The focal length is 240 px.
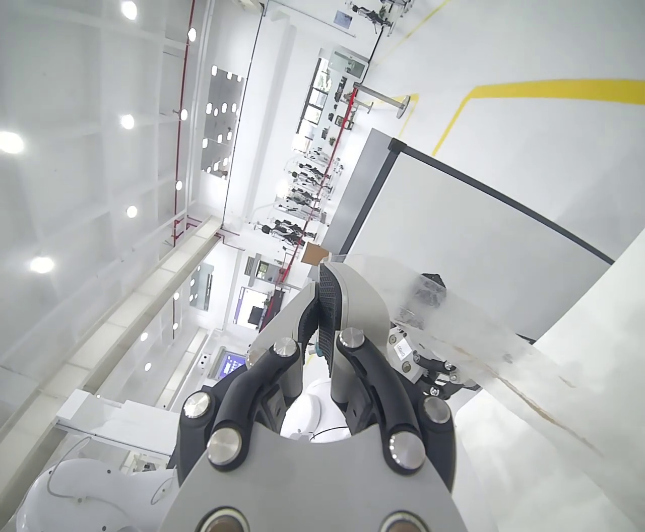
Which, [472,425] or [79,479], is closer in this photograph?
[79,479]

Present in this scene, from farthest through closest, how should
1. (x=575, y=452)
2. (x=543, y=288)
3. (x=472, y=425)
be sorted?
(x=543, y=288) > (x=472, y=425) > (x=575, y=452)

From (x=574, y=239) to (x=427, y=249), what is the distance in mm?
393

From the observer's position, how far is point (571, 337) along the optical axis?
13.54 inches

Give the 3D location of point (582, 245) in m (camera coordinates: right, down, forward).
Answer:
(0.712, -0.076, 0.600)

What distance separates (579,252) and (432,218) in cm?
43.1

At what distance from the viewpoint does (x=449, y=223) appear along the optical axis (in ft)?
1.943

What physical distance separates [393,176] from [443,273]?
1.016 feet

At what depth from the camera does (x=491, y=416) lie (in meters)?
0.457

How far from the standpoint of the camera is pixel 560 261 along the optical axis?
0.623 metres

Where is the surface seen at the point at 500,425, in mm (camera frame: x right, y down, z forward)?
(336, 276, 430)

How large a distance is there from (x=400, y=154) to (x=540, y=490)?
1.997ft

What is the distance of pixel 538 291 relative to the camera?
674 mm

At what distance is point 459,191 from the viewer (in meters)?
0.551

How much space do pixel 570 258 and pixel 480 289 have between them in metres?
0.246

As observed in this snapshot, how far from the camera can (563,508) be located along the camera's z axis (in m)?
0.279

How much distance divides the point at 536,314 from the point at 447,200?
49.0cm

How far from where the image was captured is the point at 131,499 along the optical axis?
0.342 metres

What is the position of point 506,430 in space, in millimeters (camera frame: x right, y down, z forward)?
(336, 275, 414)

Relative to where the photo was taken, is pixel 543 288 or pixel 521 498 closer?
pixel 521 498

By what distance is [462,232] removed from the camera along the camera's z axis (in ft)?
1.973

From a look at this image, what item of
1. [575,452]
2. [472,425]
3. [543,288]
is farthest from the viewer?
[543,288]

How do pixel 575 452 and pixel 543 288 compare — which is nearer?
pixel 575 452
